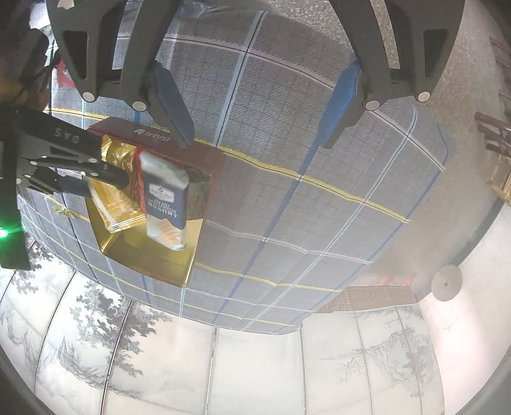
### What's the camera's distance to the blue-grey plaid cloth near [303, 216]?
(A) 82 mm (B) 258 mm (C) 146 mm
(B)

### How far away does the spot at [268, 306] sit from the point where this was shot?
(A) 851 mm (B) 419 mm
(B)

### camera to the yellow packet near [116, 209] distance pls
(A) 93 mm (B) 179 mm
(B)

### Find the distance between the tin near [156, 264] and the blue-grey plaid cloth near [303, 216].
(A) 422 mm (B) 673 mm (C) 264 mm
(C)

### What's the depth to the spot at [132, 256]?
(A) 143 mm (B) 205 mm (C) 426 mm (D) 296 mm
(D)

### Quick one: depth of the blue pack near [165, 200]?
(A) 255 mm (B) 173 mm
(B)

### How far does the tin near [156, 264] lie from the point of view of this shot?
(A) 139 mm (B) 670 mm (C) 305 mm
(C)

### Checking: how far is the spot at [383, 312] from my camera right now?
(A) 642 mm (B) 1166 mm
(B)

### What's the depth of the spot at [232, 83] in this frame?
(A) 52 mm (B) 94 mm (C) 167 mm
(C)

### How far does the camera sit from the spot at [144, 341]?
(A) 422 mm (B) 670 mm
(B)

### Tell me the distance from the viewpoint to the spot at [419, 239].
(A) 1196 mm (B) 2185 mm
(A)

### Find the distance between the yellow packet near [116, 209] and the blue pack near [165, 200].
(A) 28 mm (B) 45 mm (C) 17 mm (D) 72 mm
(D)

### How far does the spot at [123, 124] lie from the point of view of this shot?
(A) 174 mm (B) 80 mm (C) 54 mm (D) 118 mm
(A)

